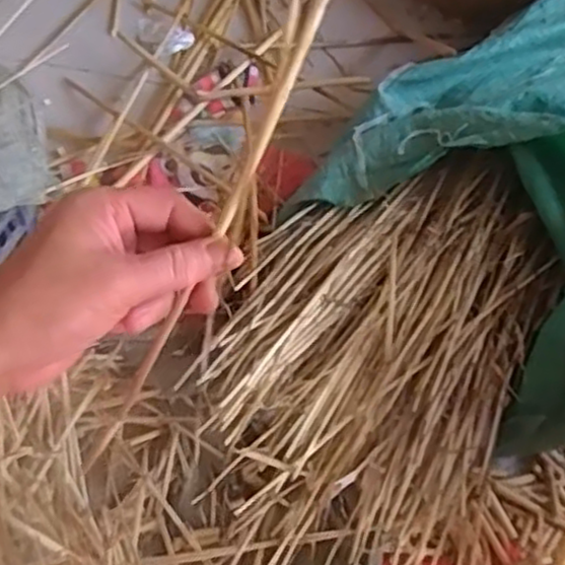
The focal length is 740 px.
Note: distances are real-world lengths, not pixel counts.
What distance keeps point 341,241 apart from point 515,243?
0.19m

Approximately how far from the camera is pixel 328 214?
2.737 feet

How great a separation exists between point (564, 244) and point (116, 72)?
641 millimetres

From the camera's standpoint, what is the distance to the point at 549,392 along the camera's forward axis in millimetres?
756

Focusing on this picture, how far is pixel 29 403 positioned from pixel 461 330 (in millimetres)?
437

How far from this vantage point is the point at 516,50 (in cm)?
92.5

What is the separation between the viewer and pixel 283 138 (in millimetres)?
996

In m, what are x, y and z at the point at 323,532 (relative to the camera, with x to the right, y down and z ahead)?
(0.037, 0.225, 0.716)

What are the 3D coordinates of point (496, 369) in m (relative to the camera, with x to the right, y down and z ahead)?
(0.218, 0.084, 0.777)

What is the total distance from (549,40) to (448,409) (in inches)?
19.42

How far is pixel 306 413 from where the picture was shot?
0.73 metres

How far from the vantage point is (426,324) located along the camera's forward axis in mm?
773

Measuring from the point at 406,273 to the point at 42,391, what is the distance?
39.2 centimetres

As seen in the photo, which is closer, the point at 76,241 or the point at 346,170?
the point at 76,241

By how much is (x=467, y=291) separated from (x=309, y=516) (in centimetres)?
27.5

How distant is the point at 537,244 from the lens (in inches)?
31.43

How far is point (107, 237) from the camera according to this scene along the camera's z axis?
0.34 meters

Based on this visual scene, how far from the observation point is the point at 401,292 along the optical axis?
782mm

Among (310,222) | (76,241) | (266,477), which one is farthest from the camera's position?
(310,222)

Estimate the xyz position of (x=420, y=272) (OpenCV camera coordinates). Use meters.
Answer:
(0.146, -0.015, 0.792)

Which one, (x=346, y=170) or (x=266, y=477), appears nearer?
(x=266, y=477)

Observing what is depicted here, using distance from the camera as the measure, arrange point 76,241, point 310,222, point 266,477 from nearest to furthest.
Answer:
1. point 76,241
2. point 266,477
3. point 310,222
